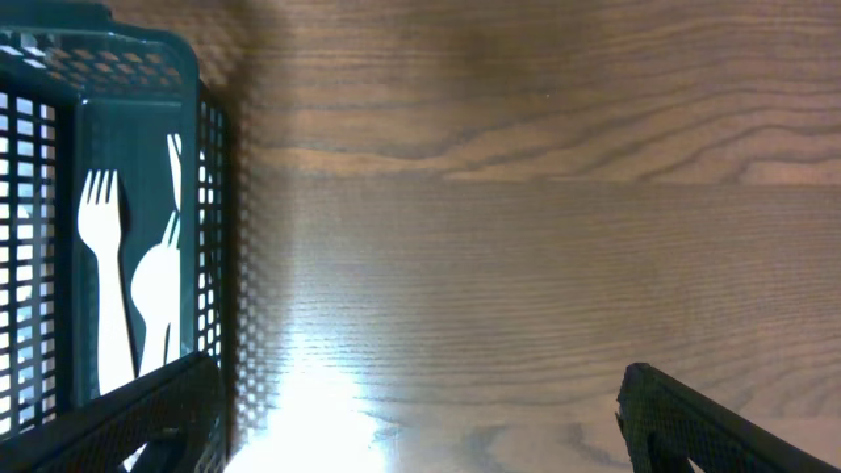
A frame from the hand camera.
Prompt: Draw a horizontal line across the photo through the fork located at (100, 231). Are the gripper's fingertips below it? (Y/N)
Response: Y

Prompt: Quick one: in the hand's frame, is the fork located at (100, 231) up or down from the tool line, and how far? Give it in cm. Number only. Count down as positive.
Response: 4.4

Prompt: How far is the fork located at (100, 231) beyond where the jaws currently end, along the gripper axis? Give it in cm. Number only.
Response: 18.4

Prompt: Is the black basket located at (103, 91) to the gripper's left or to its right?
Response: left

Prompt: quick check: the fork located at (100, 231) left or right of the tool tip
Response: left

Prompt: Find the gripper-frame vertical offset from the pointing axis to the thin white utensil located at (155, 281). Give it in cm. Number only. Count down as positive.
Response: 7.7

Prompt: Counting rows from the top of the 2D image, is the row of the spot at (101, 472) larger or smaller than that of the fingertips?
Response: larger

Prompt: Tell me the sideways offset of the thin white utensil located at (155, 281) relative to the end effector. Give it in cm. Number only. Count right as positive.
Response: -17.8

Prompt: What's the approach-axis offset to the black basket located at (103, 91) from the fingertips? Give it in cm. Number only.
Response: 21.1

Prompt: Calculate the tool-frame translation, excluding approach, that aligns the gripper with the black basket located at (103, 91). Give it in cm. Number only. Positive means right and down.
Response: [-20.3, -4.2]

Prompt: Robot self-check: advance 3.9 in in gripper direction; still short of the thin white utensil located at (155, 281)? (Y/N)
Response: Y

